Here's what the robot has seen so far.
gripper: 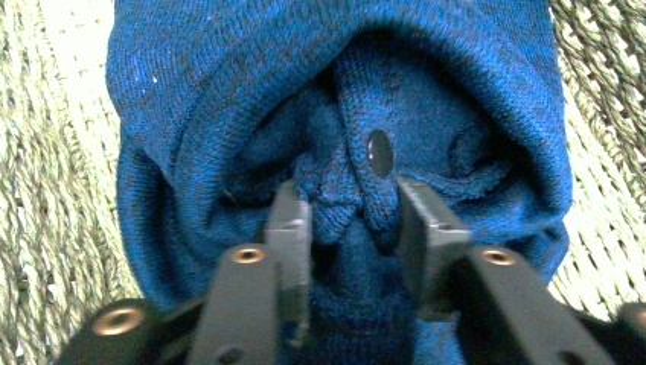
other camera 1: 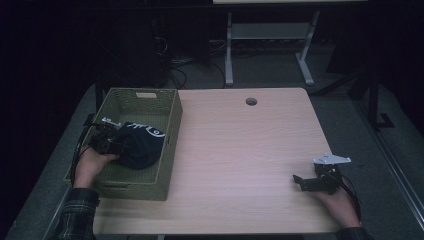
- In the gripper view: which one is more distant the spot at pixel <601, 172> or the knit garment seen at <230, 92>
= spot at pixel <601, 172>
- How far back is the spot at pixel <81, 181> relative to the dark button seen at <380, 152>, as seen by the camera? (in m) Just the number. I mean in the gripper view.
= 0.073
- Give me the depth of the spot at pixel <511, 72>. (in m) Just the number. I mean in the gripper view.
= 0.084
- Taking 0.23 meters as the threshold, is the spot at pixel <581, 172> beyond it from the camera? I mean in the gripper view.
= no
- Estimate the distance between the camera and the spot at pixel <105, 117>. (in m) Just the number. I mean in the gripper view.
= 0.169
